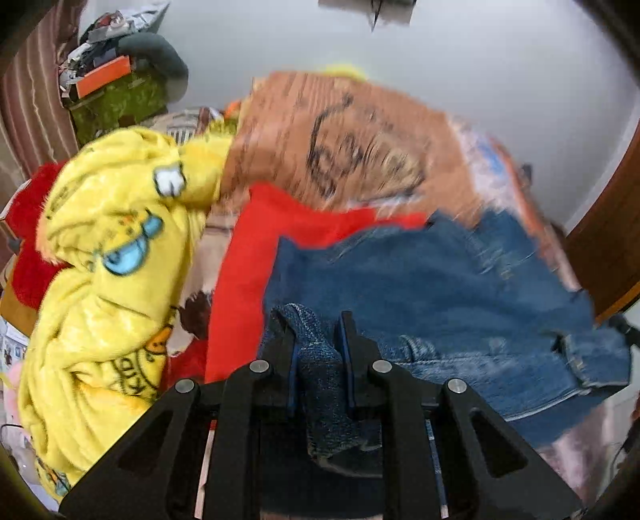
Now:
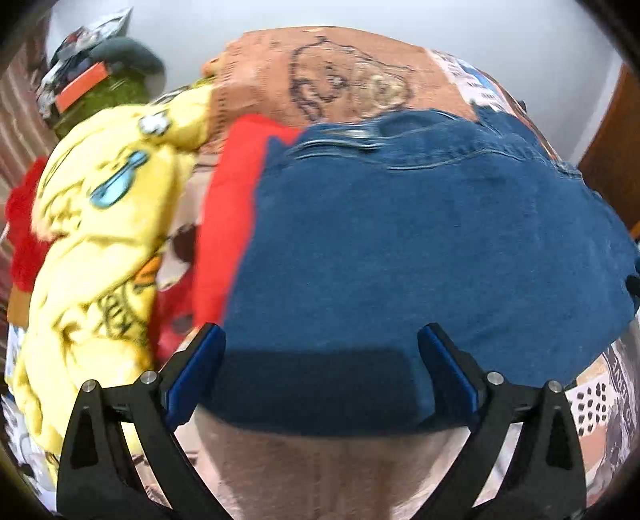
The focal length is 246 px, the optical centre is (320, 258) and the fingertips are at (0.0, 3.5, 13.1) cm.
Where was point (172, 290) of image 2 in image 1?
[180, 357]
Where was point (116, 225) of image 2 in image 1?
[130, 296]
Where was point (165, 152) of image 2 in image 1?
[178, 215]
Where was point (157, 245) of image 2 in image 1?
[167, 316]
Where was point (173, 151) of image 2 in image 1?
[186, 212]
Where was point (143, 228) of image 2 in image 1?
[157, 304]
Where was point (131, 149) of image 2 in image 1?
[147, 211]
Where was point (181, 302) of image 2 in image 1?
[186, 366]
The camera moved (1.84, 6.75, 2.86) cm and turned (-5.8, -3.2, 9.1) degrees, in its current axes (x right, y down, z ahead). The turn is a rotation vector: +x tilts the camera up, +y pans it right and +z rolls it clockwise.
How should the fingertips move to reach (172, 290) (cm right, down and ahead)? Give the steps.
Same point in image 1: (180, 357)
Lens distortion: too large to triangulate
Depth by eye ≈ 18.4 cm
Right of the camera ≈ -12.9 cm
Down from the camera ≈ 2.8 cm
Offset = (right, down, depth) − fingertips = (-12.9, 2.8, 18.4) − (0.0, 3.5, 13.1) = (-12.9, -0.7, 5.3) cm
Is that point where the fingertips would close? no
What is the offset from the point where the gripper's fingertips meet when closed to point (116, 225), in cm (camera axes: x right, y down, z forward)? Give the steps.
Same point in image 1: (130, 296)
Lens distortion: too large to triangulate
Depth by eye ≈ 14.7 cm
Right of the camera ≈ -16.7 cm
Down from the camera ≈ -2.7 cm
Offset = (right, down, depth) − fingertips = (-16.7, -2.7, 14.7) − (0.0, 3.5, 13.1) = (-16.7, -6.2, 1.6) cm
Is that point where the fingertips would close? no
